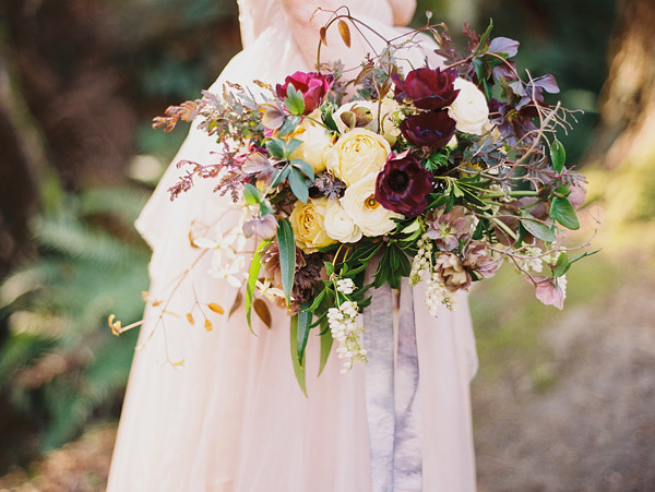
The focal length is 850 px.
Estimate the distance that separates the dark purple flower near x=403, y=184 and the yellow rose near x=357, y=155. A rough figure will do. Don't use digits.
six centimetres
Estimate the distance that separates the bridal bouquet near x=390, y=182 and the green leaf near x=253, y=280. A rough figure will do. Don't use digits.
nineteen centimetres
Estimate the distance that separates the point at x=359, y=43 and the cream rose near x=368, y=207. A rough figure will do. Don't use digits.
twenty-five centimetres
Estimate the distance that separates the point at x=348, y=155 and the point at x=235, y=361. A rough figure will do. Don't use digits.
thirty-four centimetres
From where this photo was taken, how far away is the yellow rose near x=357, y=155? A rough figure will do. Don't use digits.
eighty-seven centimetres
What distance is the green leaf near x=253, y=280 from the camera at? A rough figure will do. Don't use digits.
ninety-four centimetres
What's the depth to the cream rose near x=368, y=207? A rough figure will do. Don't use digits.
eighty-nine centimetres
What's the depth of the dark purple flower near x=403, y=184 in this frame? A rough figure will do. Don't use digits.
eighty-seven centimetres
